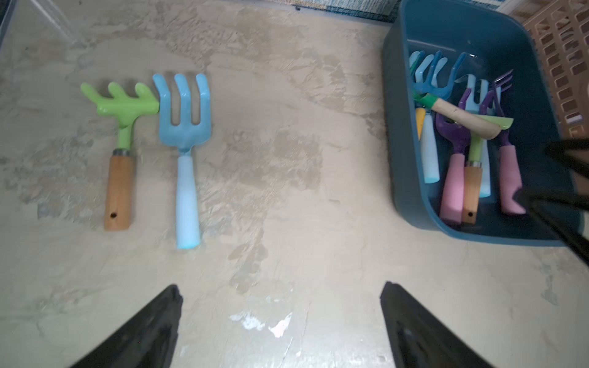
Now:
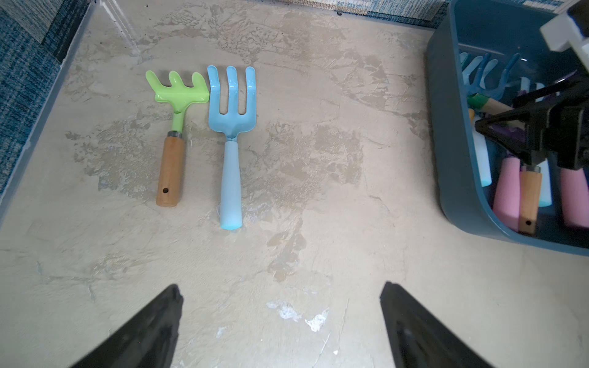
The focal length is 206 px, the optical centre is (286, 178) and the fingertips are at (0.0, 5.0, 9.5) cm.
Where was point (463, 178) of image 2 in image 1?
[412, 179]
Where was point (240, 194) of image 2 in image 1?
[196, 210]
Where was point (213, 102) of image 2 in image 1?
[164, 113]
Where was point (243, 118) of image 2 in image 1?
[198, 129]
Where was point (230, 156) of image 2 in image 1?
[184, 172]
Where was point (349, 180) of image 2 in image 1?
[309, 186]
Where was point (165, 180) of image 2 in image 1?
[112, 204]
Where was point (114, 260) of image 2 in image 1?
[63, 292]
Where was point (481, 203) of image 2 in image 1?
[424, 203]
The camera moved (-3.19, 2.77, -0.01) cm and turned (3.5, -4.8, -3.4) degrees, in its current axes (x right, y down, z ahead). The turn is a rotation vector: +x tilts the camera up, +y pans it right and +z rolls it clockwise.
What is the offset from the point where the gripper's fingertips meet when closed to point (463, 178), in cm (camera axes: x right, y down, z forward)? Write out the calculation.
Match in image 1: (412, 179)
Lens distortion: small
Corrected for the turn = (412, 179) rotated by (-3.5, 4.8, 3.4) degrees = (437, 201)
Parallax in x = 437 - 463 = -26 px
Pixels from centre = 437 - 286 = 151 px
Depth = (focal length × move right - pixels from centre × move ahead) / parallax = (206 × (-3.19) - 151 × (-0.01)) / (-26) = (-657.14 - (-1.51)) / (-26) = -655.63 / (-26) = 25.2 cm
Right of the camera ≈ 21.8 cm
Down from the camera ≈ -0.1 cm
Offset = (right, down, depth) - fingertips = (21.8, -0.1, 25.2) - (0.0, 5.0, 9.5) = (21.8, -5.1, 15.7) cm
Between the fingers? no
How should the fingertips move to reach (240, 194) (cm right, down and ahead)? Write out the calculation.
Match in image 1: (196, 210)
Lens distortion: small
Corrected for the turn = (196, 210) rotated by (-3.5, 4.8, 3.4) degrees = (213, 217)
Parallax in x = 213 - 240 = -27 px
Pixels from centre = 213 - 286 = -73 px
Depth = (focal length × move right - pixels from centre × move ahead) / parallax = (206 × (-3.19) - (-73) × (-0.01)) / (-27) = (-657.14 - 0.73) / (-27) = -657.87 / (-27) = 24.4 cm
Right of the camera ≈ -5.5 cm
Down from the camera ≈ 1.7 cm
Offset = (right, down, depth) - fingertips = (-5.5, 1.7, 24.4) - (0.0, 5.0, 9.5) = (-5.5, -3.3, 14.9) cm
Between the fingers? no
